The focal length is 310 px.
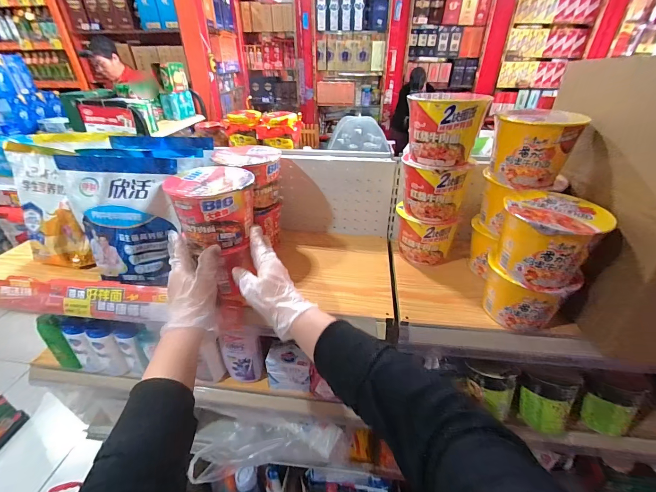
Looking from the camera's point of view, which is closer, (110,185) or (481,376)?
(110,185)

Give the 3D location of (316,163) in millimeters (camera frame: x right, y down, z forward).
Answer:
(-28, -193, 711)

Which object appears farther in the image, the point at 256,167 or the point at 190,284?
the point at 256,167

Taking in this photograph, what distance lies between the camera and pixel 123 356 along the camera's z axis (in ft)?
2.335

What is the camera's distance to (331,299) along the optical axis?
0.586 metres

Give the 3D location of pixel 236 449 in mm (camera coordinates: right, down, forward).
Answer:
(-225, 501, 753)

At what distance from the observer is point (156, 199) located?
1.791 feet

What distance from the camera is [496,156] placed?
530 mm

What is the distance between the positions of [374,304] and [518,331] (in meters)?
0.248

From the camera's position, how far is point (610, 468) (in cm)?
78.4

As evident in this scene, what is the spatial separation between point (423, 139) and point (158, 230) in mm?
512

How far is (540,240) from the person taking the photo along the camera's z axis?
1.343 ft

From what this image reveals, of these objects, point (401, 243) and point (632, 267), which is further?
point (401, 243)

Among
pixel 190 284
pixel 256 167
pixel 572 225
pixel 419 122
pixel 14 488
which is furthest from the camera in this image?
pixel 14 488

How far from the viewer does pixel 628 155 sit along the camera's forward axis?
1.421 ft

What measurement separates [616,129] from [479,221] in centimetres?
23.6

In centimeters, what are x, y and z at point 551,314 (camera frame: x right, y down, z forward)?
(35.2, 10.8, 48.0)

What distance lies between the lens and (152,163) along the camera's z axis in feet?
1.771

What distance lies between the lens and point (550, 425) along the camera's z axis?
0.611 meters

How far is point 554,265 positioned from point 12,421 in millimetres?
2216

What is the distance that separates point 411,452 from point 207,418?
868 millimetres

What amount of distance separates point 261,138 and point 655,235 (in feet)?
2.393

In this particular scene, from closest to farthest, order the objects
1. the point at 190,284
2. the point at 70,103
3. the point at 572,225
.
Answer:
the point at 572,225, the point at 190,284, the point at 70,103
